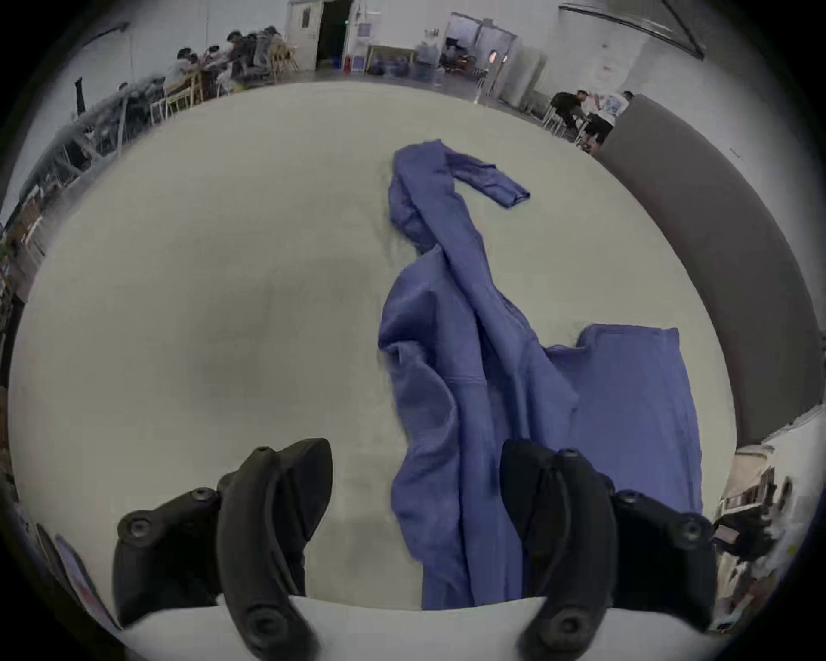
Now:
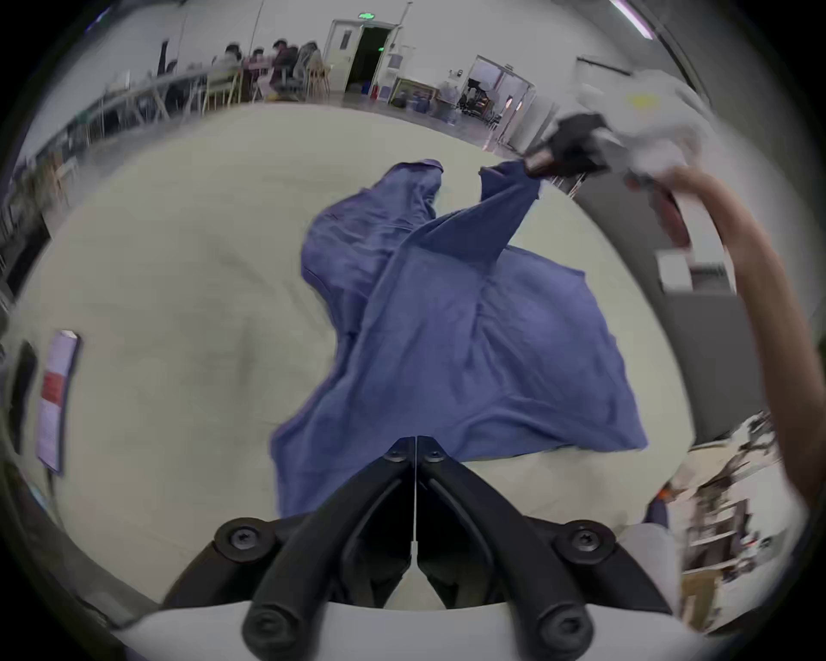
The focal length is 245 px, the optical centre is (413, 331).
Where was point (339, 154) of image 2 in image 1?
[276, 152]
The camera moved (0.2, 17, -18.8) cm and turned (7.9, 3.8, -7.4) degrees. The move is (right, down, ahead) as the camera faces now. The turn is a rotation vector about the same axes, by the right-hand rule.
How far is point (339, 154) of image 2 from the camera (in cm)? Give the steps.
Same point in image 1: (276, 152)
Lens distortion: too large to triangulate
Depth by eye ≈ 42.9 cm
